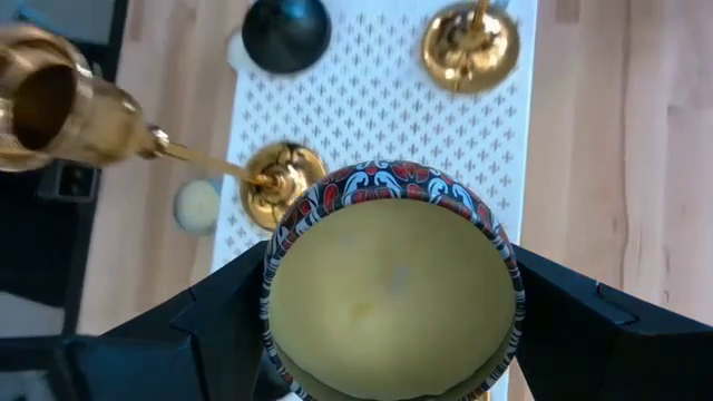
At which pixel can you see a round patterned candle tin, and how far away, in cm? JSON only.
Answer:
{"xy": [389, 291], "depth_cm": 9.0}

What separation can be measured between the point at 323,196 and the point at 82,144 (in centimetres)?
6.5

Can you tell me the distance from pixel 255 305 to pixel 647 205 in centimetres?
40.8

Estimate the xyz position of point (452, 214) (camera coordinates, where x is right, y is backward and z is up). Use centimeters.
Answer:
(2.1, -7.9, -0.3)

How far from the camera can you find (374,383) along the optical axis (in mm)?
94

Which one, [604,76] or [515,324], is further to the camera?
[604,76]

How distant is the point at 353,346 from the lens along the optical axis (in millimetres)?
93

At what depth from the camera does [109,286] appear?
1.406ft

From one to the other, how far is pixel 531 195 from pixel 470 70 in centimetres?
18.6

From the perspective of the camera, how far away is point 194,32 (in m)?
0.441

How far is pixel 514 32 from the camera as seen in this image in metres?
0.243

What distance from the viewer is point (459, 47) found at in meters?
0.233

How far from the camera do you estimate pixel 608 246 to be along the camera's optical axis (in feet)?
1.162

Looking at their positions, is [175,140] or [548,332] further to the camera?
[175,140]

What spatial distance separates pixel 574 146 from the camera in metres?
0.367

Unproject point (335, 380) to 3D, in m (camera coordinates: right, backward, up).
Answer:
(-0.005, -0.093, -0.046)

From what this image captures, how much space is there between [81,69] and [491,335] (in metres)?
0.118

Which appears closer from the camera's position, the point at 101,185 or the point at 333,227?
the point at 333,227
